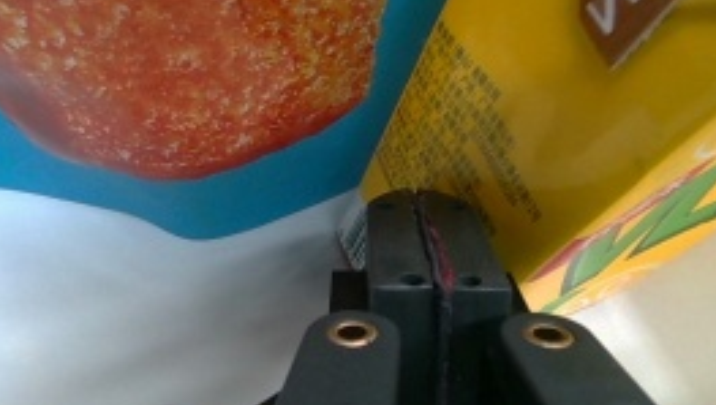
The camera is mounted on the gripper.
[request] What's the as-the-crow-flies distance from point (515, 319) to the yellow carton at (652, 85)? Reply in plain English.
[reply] Looks like 3.1 cm.
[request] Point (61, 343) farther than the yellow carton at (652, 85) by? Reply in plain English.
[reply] My estimate is 5.3 cm.
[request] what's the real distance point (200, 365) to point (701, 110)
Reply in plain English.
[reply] Looks like 10.2 cm.
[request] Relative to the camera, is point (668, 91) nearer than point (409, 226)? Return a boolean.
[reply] True
